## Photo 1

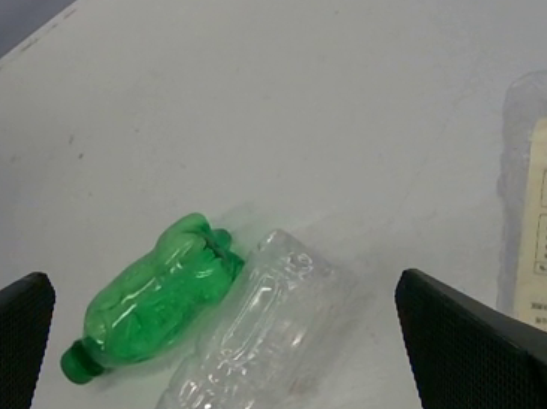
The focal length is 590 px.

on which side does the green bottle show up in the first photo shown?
left
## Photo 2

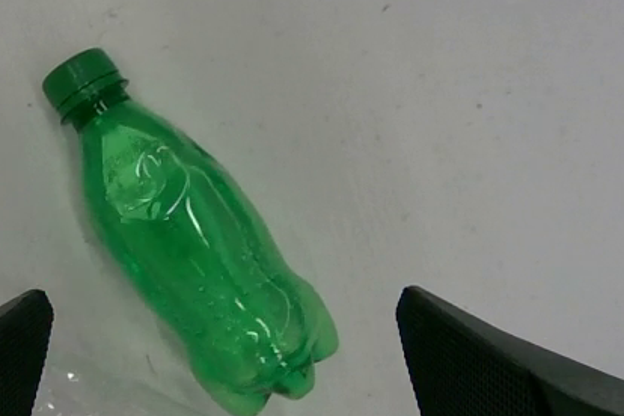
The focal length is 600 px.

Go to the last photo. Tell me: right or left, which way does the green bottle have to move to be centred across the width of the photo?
right
